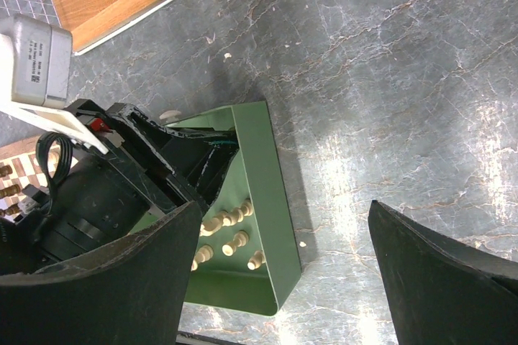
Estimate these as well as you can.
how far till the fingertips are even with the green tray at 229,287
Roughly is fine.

Something like 4 cm.

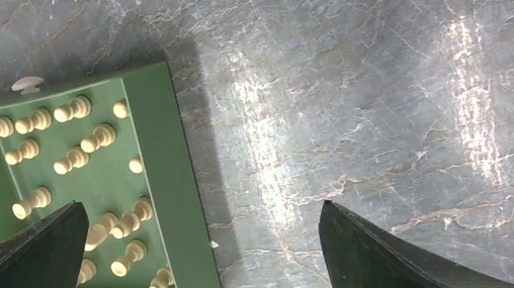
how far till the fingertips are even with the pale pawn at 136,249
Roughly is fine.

Something like 9 cm.

